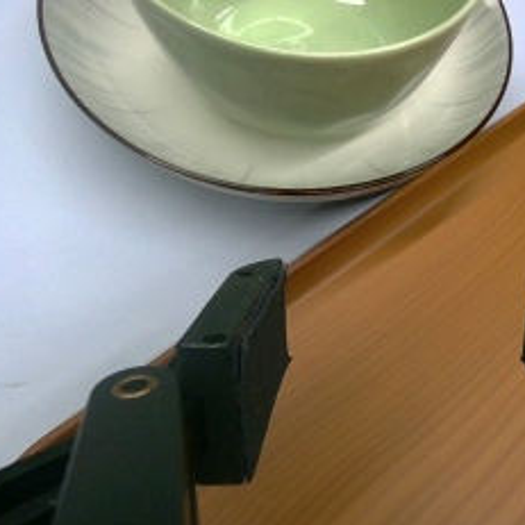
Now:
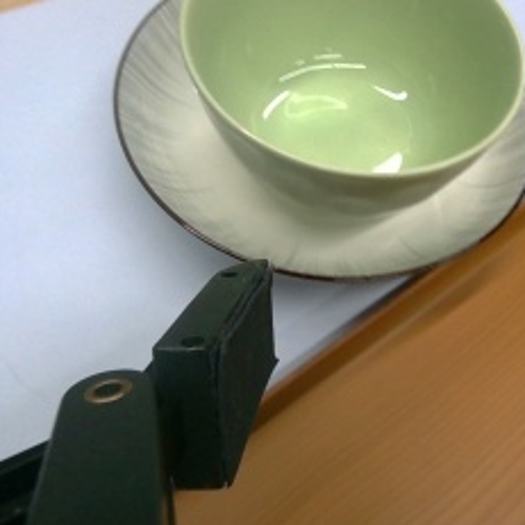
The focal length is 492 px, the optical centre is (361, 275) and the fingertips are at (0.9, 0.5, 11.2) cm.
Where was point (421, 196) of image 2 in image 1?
[385, 106]
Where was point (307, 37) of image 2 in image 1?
out of view
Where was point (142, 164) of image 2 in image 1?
[74, 80]
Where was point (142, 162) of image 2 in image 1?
[74, 77]
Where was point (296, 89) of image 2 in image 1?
[247, 5]
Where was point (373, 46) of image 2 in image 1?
out of view
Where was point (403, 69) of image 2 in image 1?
out of view
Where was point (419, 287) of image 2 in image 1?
[382, 209]
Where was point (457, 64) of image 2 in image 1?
out of view
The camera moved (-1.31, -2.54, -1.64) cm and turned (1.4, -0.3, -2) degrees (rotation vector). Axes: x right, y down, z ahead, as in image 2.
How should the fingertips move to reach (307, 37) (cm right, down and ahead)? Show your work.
Match in image 1: out of view, so can't triangulate
Estimated depth ≈ 22.5 cm
Right of the camera = (x − centre x) × depth ÷ focal length = (307 − 361) × 22.5 ÷ 492 = -2.5 cm
Down from the camera = (y − centre y) × depth ÷ focal length = (37 − 275) × 22.5 ÷ 492 = -10.9 cm
Offset = (right, down, depth) − fingertips = (-2.5, -10.9, 22.5) − (0.9, 0.5, 11.2) = (-3.4, -11.4, 11.3) cm
Between the fingers? no
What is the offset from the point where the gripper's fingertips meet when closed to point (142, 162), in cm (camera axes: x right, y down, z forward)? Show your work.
Match in image 1: (74, 77)
Lens distortion: small
With the camera's turn undone = (74, 77) rotated by (-1.4, 0.3, 2) degrees = (87, 82)
Disparity in y = 82 − 162 = -80 px
Pixels from centre = 82 − 275 = -193 px
Depth = (focal length × move down − pixels from centre × move ahead) ÷ disparity = (492 × (-2.54) − (-193) × (-1.64)) ÷ (-80) = (-1249.68 − 316.52) ÷ (-80) = -1566.2 ÷ (-80) = 19.6 cm
Right of the camera = (x − centre x) × depth ÷ focal length = (142 − 361) × 19.6 ÷ 492 = -8.7 cm
Down from the camera = (y − centre y) × depth ÷ focal length = (162 − 275) × 19.6 ÷ 492 = -4.5 cm
Offset = (right, down, depth) − fingertips = (-8.7, -4.5, 19.6) − (0.9, 0.5, 11.2) = (-9.6, -5.0, 8.4) cm
Between the fingers? no
